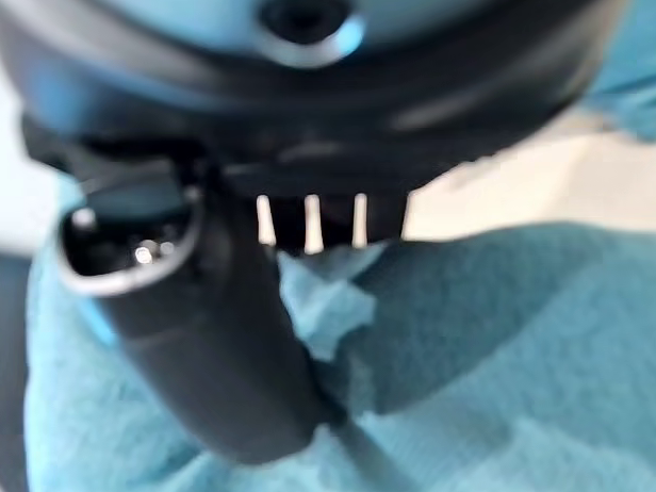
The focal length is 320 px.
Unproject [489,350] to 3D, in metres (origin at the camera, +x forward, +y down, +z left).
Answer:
(0.100, 0.033, -0.051)

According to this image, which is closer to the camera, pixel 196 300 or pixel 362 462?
pixel 196 300

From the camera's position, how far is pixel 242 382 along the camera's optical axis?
3.16 inches

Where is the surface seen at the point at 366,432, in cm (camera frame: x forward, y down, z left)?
(10.1, 6.0, -1.3)

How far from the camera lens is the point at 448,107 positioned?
5.6 cm

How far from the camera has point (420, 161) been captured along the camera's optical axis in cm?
6.5

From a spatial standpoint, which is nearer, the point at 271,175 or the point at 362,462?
the point at 271,175

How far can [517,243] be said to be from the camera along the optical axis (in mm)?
103

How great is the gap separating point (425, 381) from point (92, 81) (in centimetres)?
10.9

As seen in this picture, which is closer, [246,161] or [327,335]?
[246,161]

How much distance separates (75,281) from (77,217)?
1.5cm

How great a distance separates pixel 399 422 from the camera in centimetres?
9.9

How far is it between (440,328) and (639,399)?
0.06 meters

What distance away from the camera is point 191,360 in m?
0.07

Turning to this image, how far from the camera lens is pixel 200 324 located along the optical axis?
2.66 inches

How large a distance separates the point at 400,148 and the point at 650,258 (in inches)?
3.52

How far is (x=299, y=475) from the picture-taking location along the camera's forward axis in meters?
0.10

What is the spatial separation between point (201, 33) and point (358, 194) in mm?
43

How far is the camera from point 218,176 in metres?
0.07

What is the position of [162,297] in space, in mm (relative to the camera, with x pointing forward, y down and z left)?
(62, 10, 32)

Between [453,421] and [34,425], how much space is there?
14.7cm
